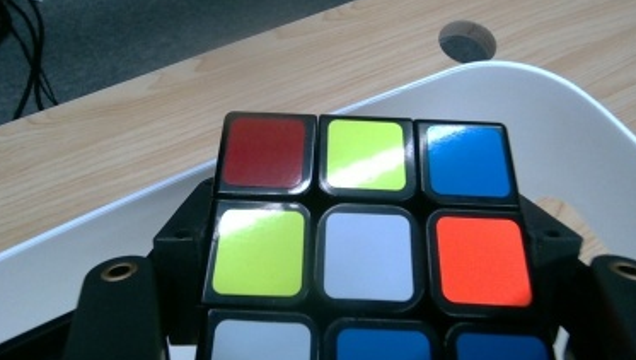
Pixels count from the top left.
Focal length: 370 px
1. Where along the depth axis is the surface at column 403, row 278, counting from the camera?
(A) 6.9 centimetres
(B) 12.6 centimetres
A
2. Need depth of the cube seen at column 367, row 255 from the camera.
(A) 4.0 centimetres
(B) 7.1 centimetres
B
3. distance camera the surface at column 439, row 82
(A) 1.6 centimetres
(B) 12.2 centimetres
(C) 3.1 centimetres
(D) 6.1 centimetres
B
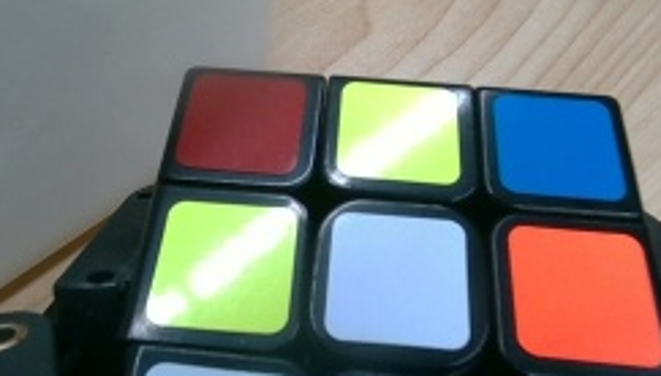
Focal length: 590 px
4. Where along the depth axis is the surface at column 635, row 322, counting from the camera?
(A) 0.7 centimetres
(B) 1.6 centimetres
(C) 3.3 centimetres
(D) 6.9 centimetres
D
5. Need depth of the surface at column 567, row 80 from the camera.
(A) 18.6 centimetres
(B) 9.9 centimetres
A
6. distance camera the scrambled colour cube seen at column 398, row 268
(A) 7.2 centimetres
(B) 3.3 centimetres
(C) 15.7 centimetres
A
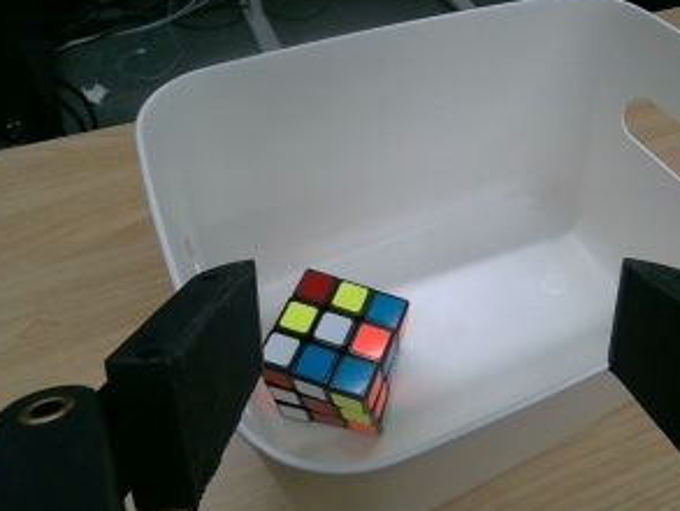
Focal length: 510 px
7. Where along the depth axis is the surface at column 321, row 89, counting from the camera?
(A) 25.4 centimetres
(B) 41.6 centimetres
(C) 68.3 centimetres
A
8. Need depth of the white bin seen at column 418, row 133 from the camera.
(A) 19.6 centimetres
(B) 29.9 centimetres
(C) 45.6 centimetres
B
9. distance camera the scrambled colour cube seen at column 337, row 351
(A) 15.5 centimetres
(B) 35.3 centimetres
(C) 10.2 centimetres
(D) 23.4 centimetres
D
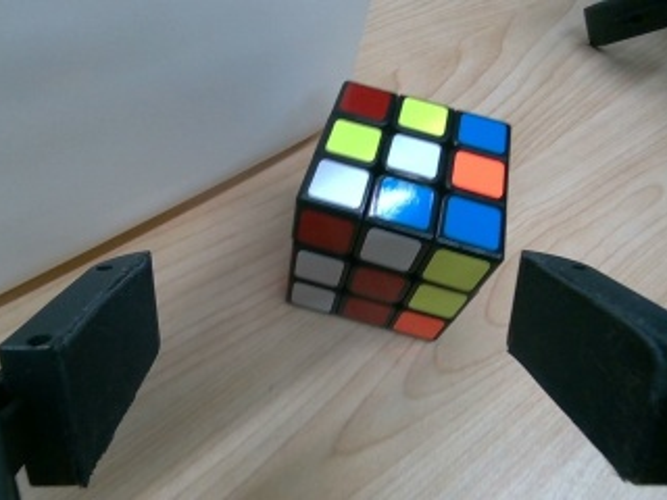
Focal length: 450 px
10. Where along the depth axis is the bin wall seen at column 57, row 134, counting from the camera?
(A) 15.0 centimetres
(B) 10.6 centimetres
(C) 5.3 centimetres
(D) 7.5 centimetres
B
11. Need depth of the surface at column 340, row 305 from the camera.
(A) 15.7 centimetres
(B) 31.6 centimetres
A
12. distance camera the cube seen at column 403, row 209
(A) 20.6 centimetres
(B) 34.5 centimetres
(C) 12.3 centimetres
C
